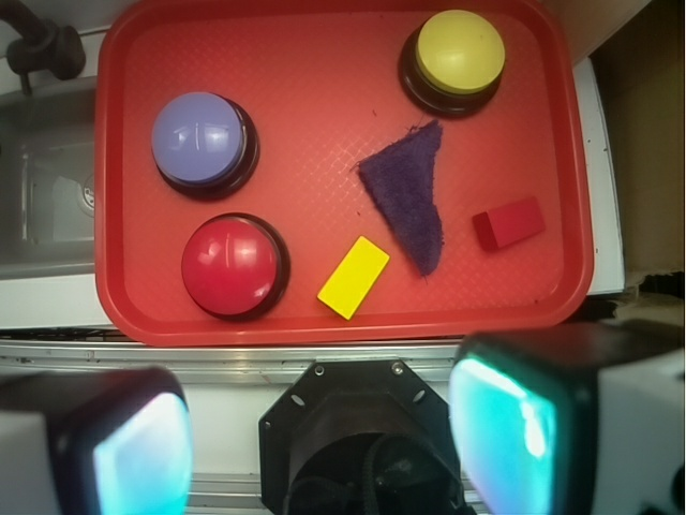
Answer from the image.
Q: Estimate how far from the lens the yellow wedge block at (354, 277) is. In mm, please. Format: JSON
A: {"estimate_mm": 279}
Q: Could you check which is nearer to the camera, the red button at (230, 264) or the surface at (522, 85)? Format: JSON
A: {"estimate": "red button at (230, 264)"}
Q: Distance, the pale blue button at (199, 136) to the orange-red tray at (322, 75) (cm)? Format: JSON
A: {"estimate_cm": 12.0}
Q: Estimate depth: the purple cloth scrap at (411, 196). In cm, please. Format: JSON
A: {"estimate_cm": 29.2}
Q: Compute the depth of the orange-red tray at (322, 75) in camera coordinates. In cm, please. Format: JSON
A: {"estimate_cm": 30.3}
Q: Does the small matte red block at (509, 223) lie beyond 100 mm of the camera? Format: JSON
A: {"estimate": true}
